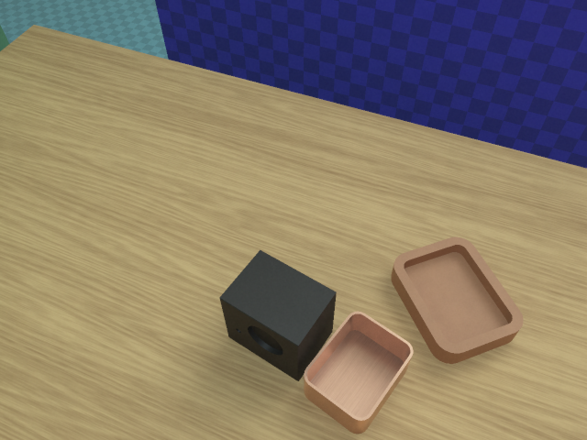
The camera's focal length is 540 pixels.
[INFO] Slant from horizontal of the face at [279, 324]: 0°
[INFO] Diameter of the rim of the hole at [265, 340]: 2.9 cm
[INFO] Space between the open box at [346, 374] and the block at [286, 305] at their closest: 0.5 cm
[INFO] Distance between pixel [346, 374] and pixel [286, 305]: 7.3 cm
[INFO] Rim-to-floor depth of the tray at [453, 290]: 1.0 cm
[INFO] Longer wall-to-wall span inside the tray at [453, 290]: 7.3 cm
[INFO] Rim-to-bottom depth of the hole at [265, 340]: 0.4 cm
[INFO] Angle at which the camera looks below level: 52°
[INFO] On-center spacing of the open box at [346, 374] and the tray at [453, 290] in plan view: 9.7 cm
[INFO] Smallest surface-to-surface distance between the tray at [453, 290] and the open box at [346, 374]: 2.1 cm
